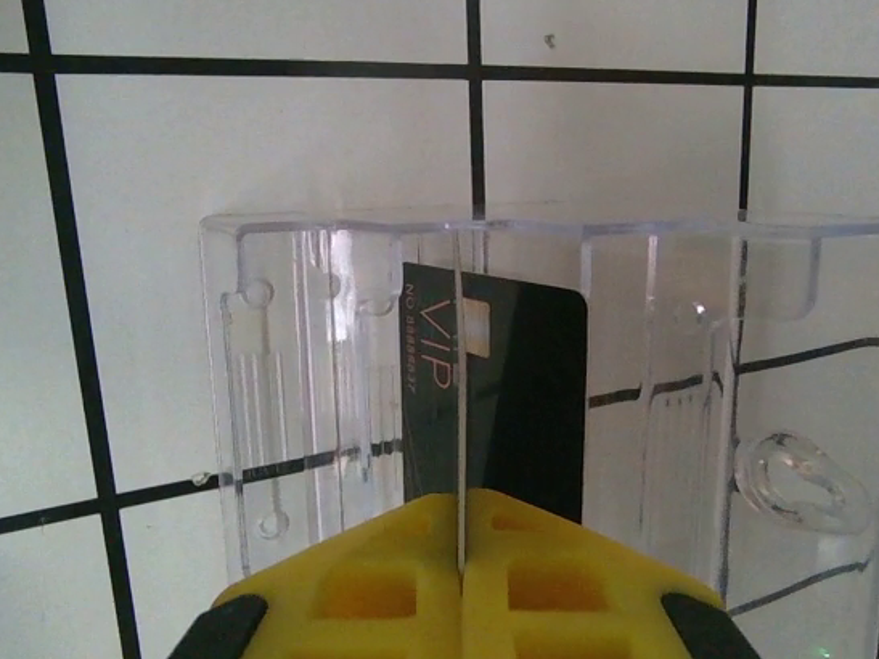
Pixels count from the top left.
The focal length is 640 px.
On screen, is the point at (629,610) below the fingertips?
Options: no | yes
yes

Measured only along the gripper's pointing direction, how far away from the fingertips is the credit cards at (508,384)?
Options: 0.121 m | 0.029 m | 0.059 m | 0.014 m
0.029 m

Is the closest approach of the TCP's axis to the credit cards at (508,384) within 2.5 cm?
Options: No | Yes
Yes

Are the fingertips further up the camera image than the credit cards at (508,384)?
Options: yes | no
no

